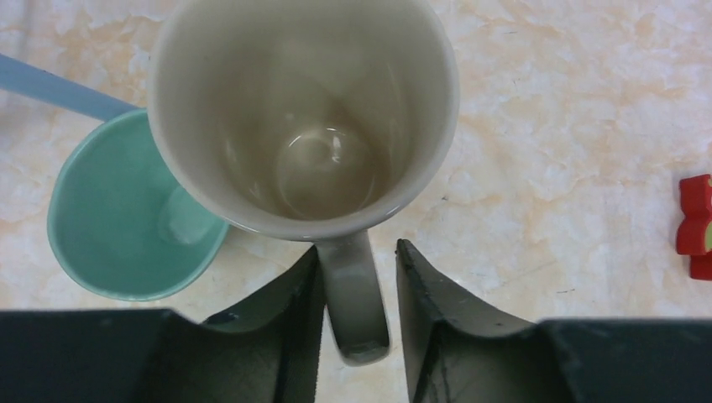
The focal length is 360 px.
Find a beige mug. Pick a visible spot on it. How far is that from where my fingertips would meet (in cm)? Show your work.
Where the fingertips would meet: pixel (362, 248), depth ≈ 14.9 cm
Beige mug: pixel (305, 96), depth ≈ 15.3 cm
Ahead = object depth - fingertip depth = 15.3 - 14.9 = 0.4 cm
Right of the fingertips ≈ -2.4 cm
Down from the fingertips ≈ -6.3 cm
Distance = √(ahead² + right² + down²) = √(0.4² + (-2.4)² + (-6.3)²) = 6.8 cm
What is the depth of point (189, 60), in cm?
11.1
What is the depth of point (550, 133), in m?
0.254
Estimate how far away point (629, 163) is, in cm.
25.4
